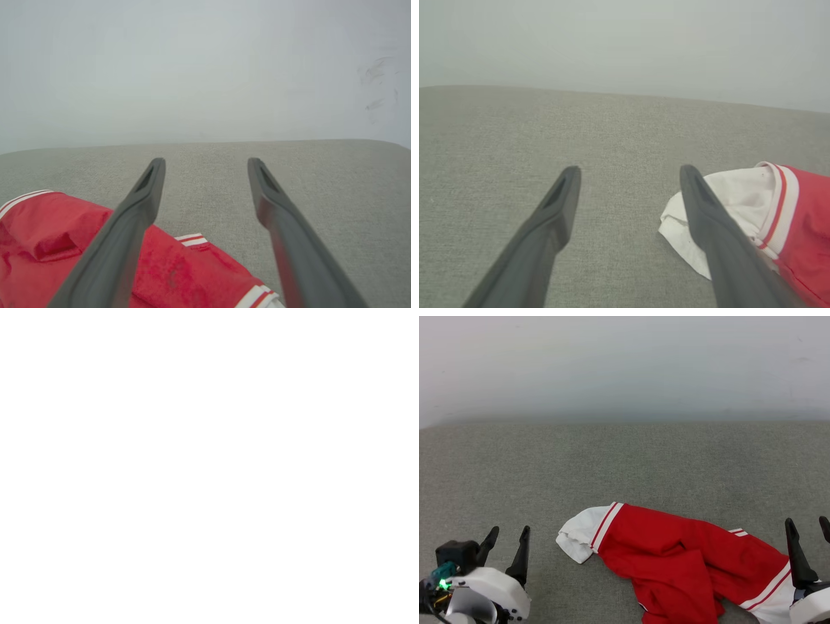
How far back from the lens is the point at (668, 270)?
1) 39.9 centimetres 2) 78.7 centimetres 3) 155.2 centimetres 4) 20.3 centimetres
4
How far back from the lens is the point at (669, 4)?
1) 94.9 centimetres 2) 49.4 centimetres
2
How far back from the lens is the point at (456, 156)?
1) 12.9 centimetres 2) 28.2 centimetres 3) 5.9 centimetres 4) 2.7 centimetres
2
